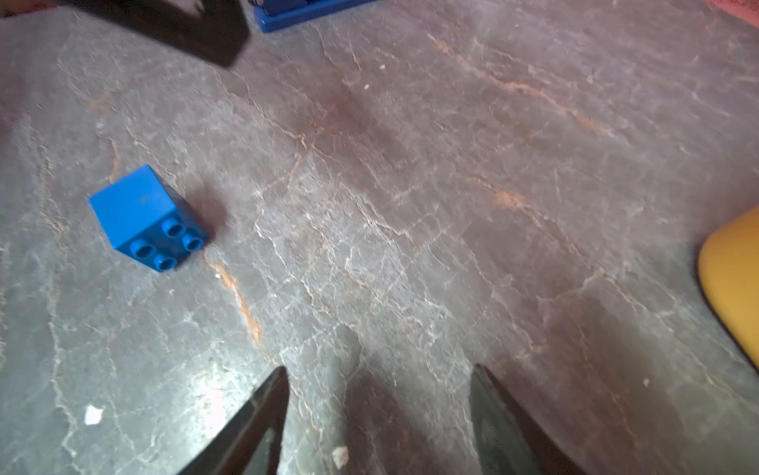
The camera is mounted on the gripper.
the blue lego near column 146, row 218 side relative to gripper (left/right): Left
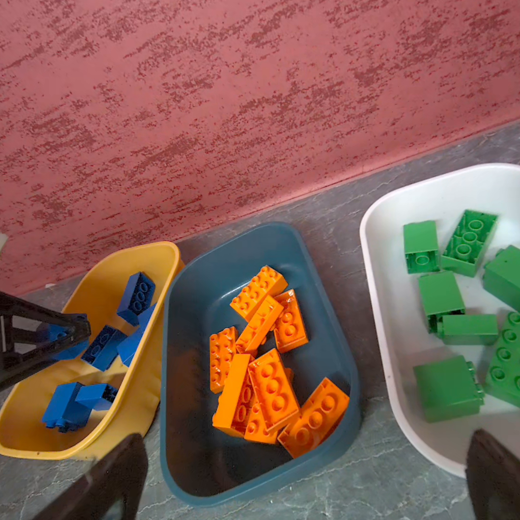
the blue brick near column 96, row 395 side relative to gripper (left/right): Left
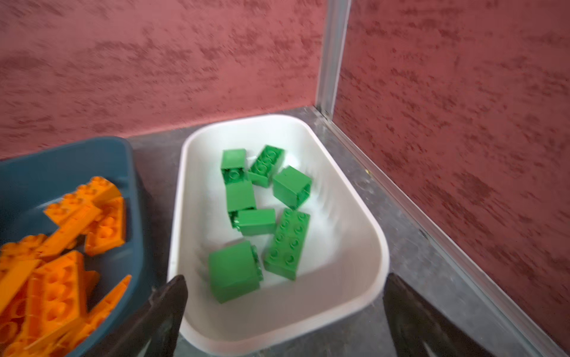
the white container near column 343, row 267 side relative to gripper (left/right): Right
